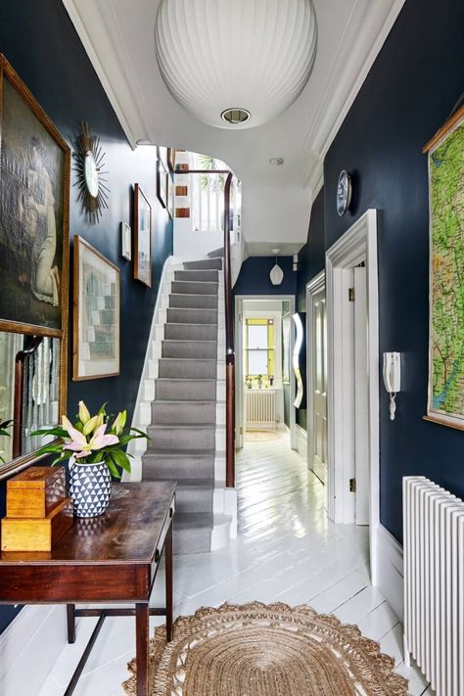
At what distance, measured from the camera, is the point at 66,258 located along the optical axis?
198cm

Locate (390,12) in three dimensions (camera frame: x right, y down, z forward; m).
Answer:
(0.79, -1.68, 2.20)

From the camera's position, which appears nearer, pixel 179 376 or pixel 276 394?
pixel 179 376

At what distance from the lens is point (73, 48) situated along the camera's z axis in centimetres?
220

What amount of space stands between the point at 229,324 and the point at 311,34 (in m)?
2.20

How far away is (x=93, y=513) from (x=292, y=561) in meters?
1.65

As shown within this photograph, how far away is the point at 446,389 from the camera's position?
5.41ft

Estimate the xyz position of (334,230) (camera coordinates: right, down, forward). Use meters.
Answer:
(0.80, -0.92, 3.44)

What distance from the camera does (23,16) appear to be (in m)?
1.63

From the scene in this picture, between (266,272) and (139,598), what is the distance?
203 inches

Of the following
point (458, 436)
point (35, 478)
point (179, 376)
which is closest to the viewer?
point (35, 478)

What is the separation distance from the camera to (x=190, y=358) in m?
4.43

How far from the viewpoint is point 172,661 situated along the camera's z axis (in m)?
1.83

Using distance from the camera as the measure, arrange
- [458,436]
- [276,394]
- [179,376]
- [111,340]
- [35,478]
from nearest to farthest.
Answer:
[35,478] < [458,436] < [111,340] < [179,376] < [276,394]

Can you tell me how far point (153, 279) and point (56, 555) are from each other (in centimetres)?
348

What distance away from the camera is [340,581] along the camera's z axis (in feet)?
8.26

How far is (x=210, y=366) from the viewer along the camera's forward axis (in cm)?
429

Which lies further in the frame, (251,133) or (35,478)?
(251,133)

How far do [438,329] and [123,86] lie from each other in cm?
251

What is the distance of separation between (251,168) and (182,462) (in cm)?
279

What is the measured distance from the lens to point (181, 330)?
4691mm

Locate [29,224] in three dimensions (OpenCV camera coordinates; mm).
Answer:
(-745, -454, 1616)

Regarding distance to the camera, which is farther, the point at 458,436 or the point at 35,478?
the point at 458,436
